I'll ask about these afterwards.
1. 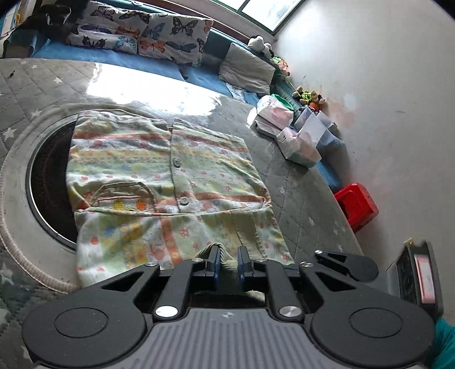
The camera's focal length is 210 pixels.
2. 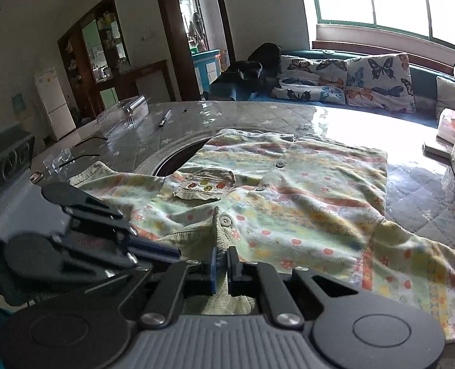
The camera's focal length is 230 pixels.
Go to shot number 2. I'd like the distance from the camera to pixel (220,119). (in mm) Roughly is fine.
563 mm
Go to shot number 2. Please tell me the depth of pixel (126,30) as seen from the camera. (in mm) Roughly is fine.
2453 mm
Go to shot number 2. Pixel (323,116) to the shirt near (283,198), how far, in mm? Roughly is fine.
317 mm
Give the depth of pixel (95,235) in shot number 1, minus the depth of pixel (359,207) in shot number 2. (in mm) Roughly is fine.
-62 mm
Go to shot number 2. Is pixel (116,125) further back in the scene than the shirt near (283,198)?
Yes
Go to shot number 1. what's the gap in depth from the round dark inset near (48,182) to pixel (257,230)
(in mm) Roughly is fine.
128 mm
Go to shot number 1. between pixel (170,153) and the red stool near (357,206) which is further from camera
The red stool near (357,206)
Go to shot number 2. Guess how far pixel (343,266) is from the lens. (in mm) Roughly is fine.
188 mm
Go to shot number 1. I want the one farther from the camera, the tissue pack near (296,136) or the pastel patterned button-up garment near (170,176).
The tissue pack
